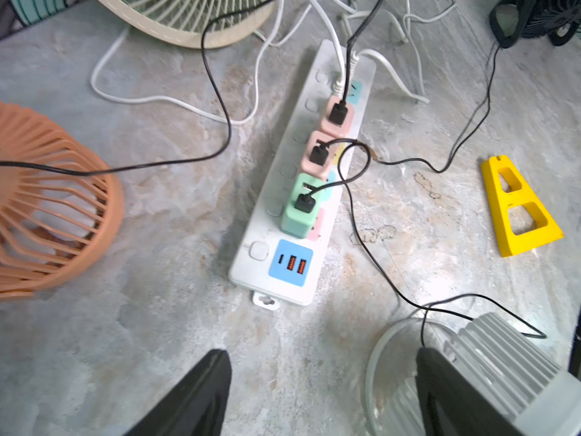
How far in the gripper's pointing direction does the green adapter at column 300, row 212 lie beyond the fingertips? Approximately 0.114m.
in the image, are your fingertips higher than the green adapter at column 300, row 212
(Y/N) N.
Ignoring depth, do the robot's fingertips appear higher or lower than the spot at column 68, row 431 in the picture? Higher.
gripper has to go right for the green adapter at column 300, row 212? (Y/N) N.
